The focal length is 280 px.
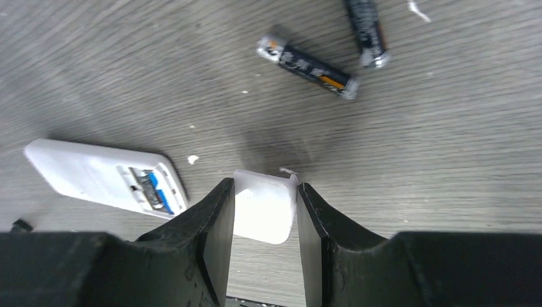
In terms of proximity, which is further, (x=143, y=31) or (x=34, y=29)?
(x=34, y=29)

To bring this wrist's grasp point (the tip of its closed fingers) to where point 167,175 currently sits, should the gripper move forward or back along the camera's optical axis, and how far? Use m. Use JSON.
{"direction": "forward", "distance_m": 0.034}

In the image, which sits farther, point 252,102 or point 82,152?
point 82,152

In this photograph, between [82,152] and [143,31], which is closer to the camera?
[143,31]

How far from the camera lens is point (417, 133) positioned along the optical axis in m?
0.119

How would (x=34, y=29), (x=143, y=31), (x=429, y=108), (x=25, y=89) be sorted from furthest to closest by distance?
(x=25, y=89), (x=34, y=29), (x=143, y=31), (x=429, y=108)

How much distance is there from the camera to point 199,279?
0.070 metres

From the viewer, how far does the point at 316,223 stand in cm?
8.7

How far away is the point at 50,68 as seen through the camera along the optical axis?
0.170 m

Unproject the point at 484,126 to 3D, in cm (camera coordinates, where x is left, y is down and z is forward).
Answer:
(-8.4, -1.1, 10.8)

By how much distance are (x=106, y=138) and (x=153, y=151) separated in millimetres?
40

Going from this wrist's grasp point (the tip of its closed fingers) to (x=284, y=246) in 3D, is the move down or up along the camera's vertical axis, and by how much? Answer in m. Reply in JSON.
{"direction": "down", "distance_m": 0.053}

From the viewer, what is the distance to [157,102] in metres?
0.158

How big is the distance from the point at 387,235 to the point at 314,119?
87 mm

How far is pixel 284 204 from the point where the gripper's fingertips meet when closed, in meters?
0.015

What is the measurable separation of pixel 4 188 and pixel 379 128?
0.431m

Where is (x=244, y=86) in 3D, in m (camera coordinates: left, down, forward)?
(0.014, -0.033, 0.133)

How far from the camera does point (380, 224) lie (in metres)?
0.161

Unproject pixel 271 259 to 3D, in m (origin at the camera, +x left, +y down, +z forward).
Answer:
(0.001, 0.087, 0.228)

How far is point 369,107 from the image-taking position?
119 mm

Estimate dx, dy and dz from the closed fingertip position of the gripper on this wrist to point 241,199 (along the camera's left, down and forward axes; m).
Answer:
(0.014, 0.008, 0.004)

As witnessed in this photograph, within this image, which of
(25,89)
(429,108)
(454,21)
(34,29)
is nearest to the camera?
(454,21)

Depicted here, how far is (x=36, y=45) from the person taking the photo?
163 mm

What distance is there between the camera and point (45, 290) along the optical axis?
0.030 metres

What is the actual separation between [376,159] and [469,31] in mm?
63

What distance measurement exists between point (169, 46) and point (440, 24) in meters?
0.114

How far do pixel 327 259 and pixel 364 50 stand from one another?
71mm
